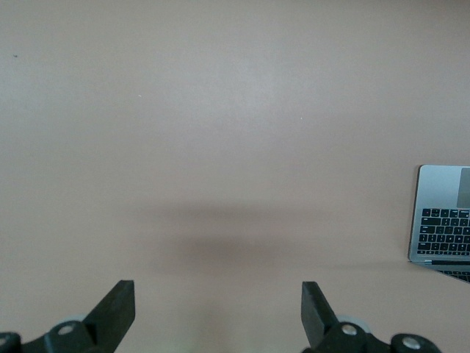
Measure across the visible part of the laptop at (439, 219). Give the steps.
Actual span ≈ 22.8 cm
Endpoints: (439, 165), (439, 271)
Span in pixels = 271 - 165 = 106 px
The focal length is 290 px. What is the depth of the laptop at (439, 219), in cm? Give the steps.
Depth = focal length · actual span / span in pixels = 290 · 22.8 / 106 = 62.4 cm
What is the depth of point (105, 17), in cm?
55.3
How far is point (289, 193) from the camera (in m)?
0.596
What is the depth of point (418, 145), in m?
0.580
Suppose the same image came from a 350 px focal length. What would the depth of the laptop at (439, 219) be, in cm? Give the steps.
Depth = focal length · actual span / span in pixels = 350 · 22.8 / 106 = 75.3 cm
